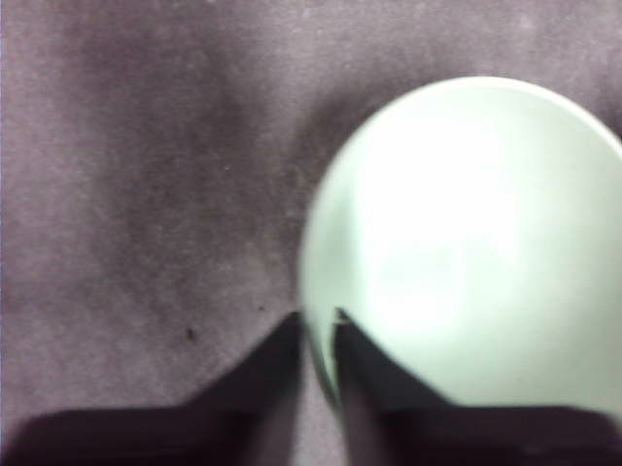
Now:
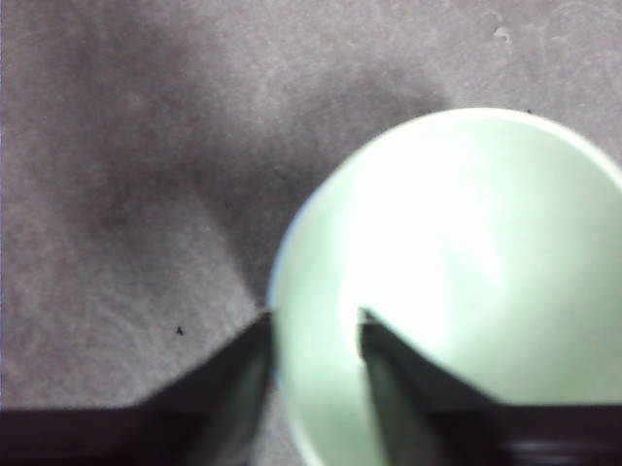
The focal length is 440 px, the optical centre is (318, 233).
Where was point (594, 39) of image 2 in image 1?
out of view
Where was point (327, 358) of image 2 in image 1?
out of view
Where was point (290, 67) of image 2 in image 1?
out of view
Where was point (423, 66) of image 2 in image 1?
out of view
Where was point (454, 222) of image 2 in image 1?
out of view
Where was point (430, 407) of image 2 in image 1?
on the gripper
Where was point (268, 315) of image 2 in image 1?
on the gripper
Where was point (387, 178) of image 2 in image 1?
out of view
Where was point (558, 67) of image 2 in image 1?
out of view
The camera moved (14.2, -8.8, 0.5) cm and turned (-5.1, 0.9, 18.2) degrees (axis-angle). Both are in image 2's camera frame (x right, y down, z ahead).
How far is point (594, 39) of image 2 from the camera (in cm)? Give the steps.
Same point in image 1: out of view, so can't triangulate
Depth by eye ≈ 26.5 cm
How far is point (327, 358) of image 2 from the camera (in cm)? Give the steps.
Same point in image 1: out of view, so can't triangulate
Depth by eye ≈ 17.4 cm
